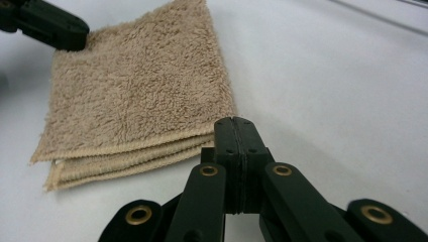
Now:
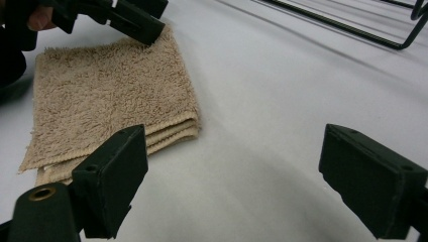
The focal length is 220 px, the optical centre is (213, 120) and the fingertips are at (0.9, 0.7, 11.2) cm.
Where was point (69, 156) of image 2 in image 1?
[80, 153]
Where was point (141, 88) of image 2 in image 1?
[166, 79]
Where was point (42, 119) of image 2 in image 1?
[56, 104]
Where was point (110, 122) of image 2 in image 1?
[125, 119]
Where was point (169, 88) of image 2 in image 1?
[198, 83]
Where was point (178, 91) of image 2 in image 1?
[209, 89]
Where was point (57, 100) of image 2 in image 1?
[70, 83]
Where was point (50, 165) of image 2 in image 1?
[62, 160]
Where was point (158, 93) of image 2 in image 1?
[186, 88]
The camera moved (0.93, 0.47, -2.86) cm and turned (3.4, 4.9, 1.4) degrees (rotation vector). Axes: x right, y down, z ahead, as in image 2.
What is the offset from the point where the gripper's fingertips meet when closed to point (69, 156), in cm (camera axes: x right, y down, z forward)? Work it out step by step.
In image 1: (80, 153)
Lens distortion: small
With the camera's turn undone = (80, 153) rotated by (-3.4, -4.9, -1.4) degrees = (52, 173)
Disparity in x = 52 - 69 = -17 px
Pixels from centre = 52 - 213 = -161 px
Depth = (focal length * move right - pixels from centre * move ahead) / disparity = (220 * 0.93 - (-161) * (-2.86)) / (-17) = (204.6 - 460.46) / (-17) = -255.86 / (-17) = 15.1 cm
Right of the camera = (x - centre x) * depth / focal length = (69 - 213) * 15.1 / 220 = -9.9 cm
Down from the camera = (y - centre y) * depth / focal length = (156 - 120) * 15.1 / 220 = 2.5 cm
Offset = (right, down, depth) - fingertips = (-9.9, 2.5, 15.1) - (0.9, 0.7, 11.2) = (-10.8, 1.8, 3.9) cm
Between the fingers? no
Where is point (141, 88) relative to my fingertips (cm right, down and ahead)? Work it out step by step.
In image 1: (166, 79)
Lens distortion: small
With the camera's turn undone = (166, 79) rotated by (-3.4, -4.9, -1.4) degrees = (146, 93)
Disparity in x = 146 - 141 = 5 px, too small to triangulate
Depth by eye: about 17.6 cm
Right of the camera = (x - centre x) * depth / focal length = (141 - 213) * 17.6 / 220 = -5.8 cm
Down from the camera = (y - centre y) * depth / focal length = (88 - 120) * 17.6 / 220 = -2.6 cm
Offset = (right, down, depth) - fingertips = (-5.8, -2.6, 17.6) - (0.9, 0.7, 11.2) = (-6.7, -3.3, 6.4) cm
Between the fingers? no
